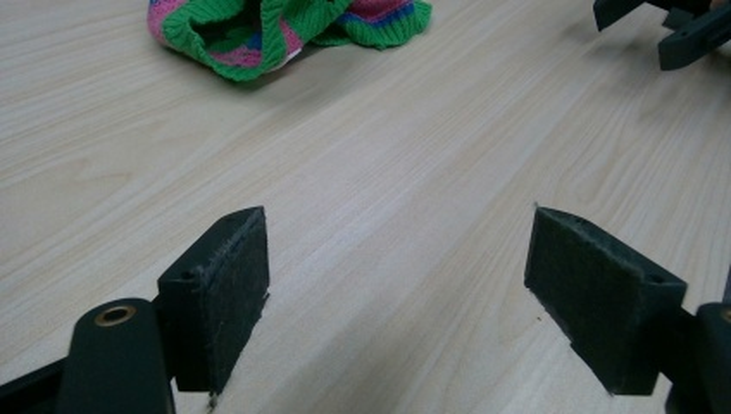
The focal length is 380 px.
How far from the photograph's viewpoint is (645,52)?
30.0 cm

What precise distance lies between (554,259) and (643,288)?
0.023m

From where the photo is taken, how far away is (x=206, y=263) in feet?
0.224

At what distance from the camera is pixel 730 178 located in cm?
22.0

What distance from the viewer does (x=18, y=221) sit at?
0.500ft

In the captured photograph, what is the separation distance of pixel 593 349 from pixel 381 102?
179mm

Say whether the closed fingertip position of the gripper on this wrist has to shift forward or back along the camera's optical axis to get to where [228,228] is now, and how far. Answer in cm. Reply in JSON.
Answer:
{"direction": "back", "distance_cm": 3.2}

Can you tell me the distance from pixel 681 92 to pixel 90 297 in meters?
0.377

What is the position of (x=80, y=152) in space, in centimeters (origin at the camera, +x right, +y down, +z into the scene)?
(-13.6, -2.6, 17.7)

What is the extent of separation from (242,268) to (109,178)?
0.430 ft

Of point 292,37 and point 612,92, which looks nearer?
point 292,37

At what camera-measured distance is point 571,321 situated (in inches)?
3.20

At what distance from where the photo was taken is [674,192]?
20.7 centimetres

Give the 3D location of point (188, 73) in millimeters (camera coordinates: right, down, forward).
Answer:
(-104, -79, 220)

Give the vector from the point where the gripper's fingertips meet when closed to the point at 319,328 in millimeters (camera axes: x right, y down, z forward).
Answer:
(-27, 38, 28)

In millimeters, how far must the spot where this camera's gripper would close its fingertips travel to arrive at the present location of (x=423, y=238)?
60

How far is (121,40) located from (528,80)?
26.6 centimetres

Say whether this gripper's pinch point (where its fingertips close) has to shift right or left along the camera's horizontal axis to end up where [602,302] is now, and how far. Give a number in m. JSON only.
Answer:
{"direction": "right", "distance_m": 0.036}

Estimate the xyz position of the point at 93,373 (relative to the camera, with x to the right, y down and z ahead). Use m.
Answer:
(-0.038, 0.023, 0.051)

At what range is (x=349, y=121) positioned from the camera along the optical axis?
0.211 m

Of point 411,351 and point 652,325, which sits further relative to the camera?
point 411,351

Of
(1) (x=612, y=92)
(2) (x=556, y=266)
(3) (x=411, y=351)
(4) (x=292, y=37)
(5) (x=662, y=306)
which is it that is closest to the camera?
(5) (x=662, y=306)

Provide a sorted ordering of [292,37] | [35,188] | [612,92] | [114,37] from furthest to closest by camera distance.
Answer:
[612,92], [114,37], [292,37], [35,188]

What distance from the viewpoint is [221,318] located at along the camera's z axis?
2.79 inches

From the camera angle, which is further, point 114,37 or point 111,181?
point 114,37

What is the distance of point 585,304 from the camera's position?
0.251ft

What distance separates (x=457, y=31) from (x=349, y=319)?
0.782ft
